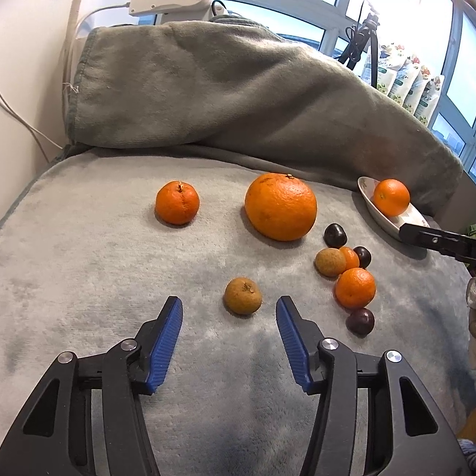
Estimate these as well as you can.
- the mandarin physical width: 1.6 inches
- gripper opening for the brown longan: 1.0 inches
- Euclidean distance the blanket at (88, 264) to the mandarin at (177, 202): 3.7 inches
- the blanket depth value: 5.9 inches
